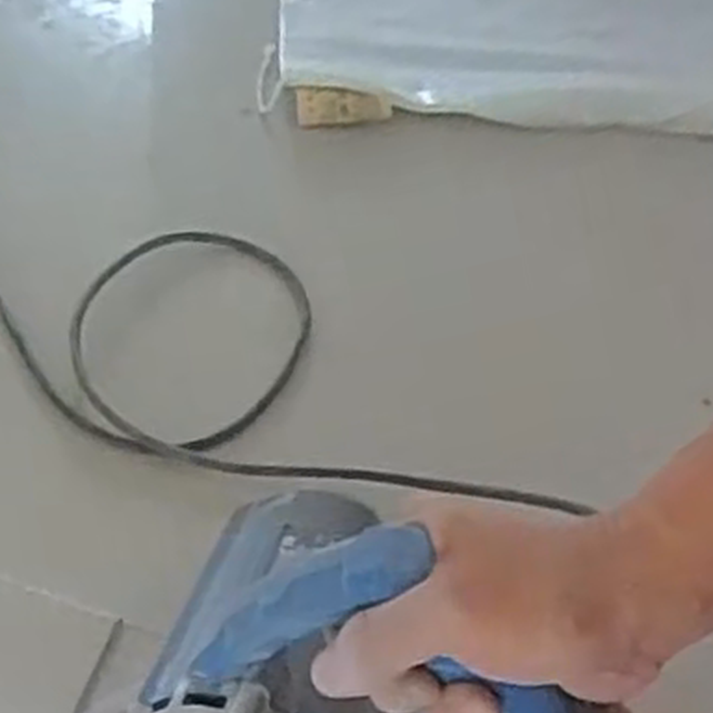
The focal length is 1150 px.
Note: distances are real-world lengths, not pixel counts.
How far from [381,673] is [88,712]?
0.640ft

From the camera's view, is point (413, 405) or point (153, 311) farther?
point (413, 405)

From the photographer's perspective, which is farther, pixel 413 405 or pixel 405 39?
pixel 405 39

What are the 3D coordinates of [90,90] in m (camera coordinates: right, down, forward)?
(-0.203, -0.201, 0.885)

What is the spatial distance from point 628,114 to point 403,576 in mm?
620

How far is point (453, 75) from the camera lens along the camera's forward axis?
930 mm

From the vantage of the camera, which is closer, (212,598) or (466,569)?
(466,569)

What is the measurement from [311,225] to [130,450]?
0.856 feet

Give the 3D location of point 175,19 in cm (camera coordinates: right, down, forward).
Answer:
(-14.7, -26.8, 95.1)

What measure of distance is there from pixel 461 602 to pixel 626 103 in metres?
0.64

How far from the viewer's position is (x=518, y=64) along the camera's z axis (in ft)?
3.17

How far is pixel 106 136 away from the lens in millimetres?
840

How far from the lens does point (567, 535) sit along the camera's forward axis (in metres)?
0.39

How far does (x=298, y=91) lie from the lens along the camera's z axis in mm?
843

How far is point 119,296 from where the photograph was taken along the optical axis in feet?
2.30

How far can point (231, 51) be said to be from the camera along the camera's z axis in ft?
3.05

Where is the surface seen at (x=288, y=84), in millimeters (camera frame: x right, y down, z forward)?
(-50, -191, 847)

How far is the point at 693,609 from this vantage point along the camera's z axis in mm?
384

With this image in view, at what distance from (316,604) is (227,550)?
4.95 inches

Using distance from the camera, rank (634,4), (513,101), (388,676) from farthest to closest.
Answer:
(634,4)
(513,101)
(388,676)

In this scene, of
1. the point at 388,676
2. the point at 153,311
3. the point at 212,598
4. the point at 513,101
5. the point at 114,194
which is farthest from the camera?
the point at 513,101

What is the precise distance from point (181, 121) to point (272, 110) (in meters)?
0.07

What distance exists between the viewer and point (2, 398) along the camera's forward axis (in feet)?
2.04
